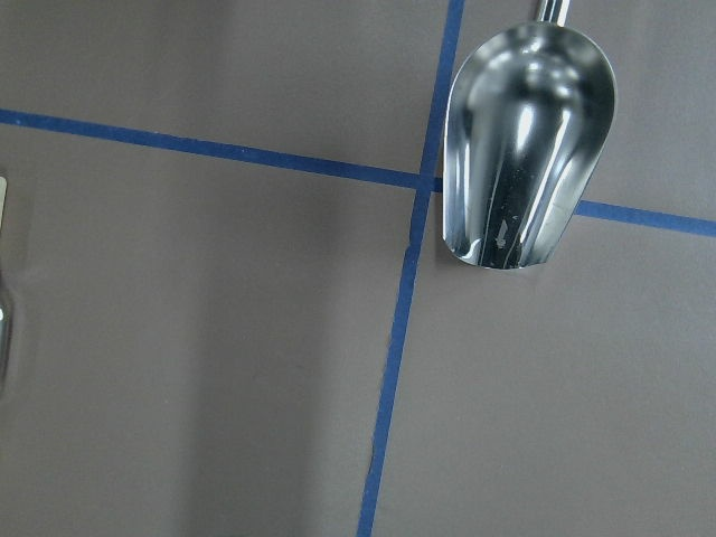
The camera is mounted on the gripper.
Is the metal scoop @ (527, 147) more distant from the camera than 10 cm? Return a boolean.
true

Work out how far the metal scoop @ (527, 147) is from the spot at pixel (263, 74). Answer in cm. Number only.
18.1

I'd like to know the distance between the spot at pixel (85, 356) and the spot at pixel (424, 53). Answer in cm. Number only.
31.4

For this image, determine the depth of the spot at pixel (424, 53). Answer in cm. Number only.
34.6

